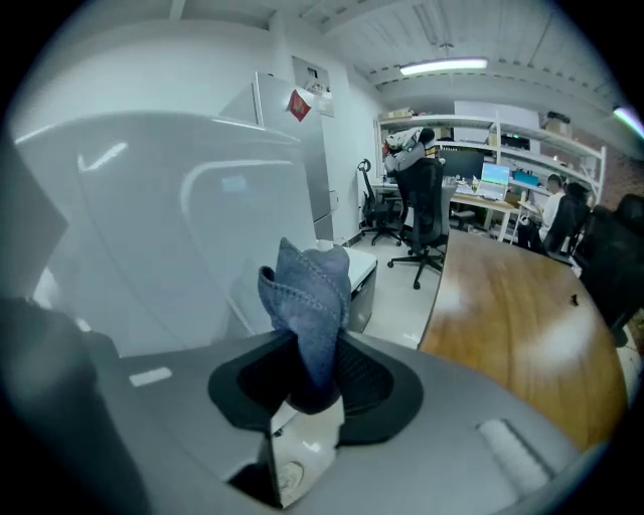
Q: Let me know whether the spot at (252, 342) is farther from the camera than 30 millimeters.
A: Yes.
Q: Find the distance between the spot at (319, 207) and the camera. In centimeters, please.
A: About 100.3 centimeters.
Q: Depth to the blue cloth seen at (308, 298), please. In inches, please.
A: Approximately 3.7 inches.
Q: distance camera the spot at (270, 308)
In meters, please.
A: About 0.099 meters.
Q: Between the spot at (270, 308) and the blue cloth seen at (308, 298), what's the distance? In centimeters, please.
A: About 2.9 centimeters, straight-line.
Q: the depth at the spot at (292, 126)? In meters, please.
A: Roughly 0.649 meters.
